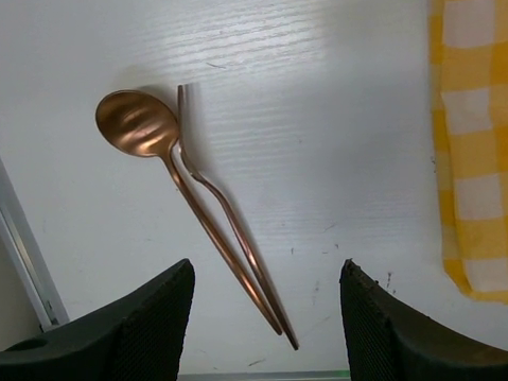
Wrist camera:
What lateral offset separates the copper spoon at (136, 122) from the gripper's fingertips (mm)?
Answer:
My estimate is 84 millimetres to the left.
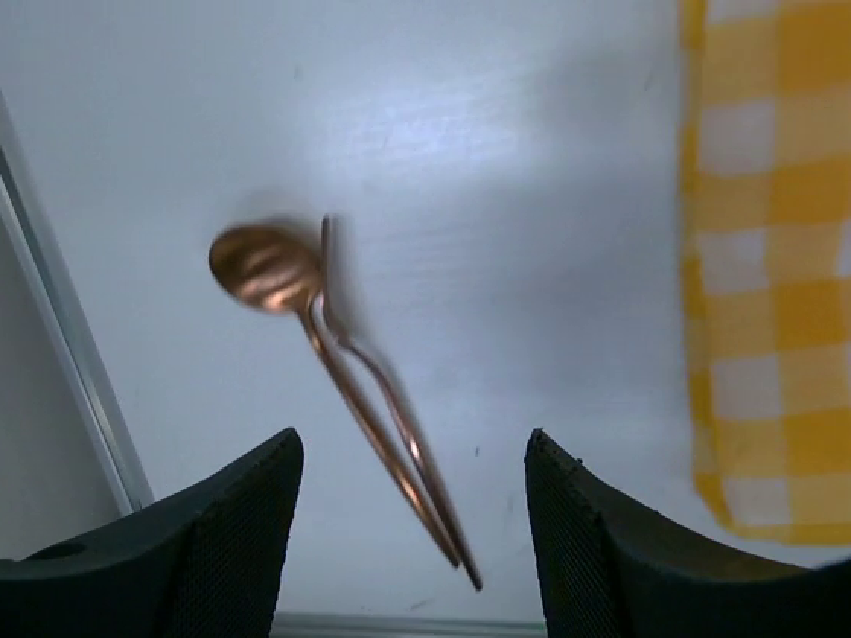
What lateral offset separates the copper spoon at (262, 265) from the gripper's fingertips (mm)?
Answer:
My estimate is 71 millimetres to the left.
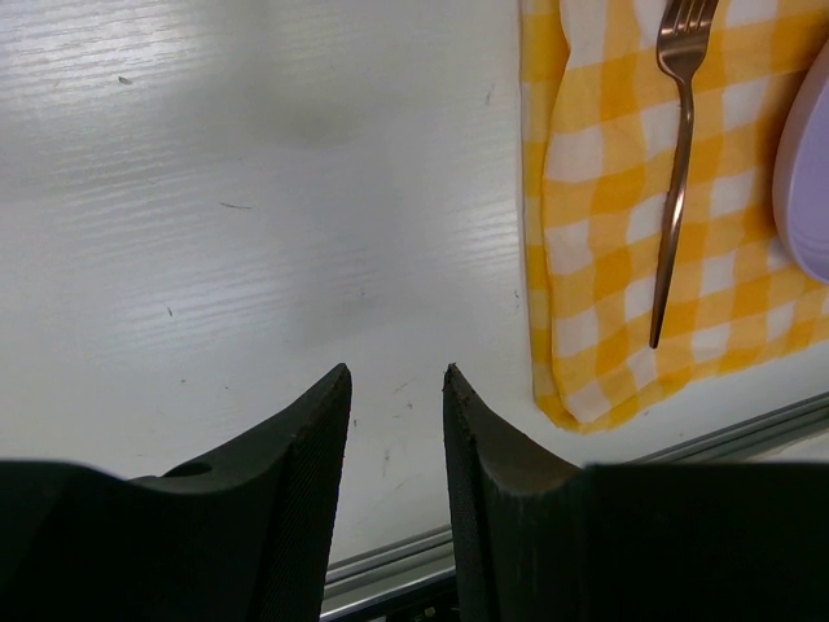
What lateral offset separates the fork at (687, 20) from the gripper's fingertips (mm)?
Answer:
My estimate is 123 millimetres to the right.
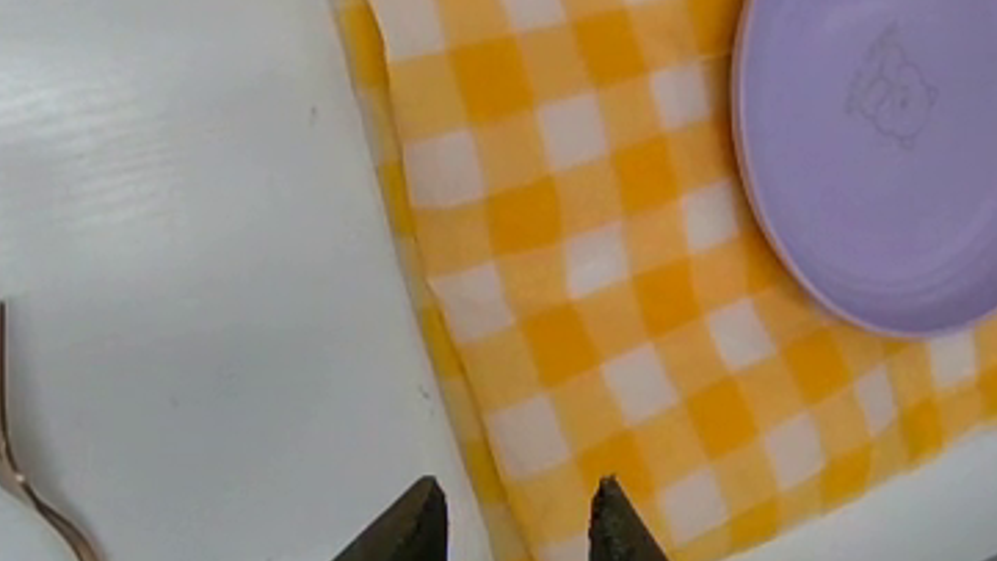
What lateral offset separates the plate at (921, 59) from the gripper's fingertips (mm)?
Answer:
My estimate is 157 millimetres to the right.
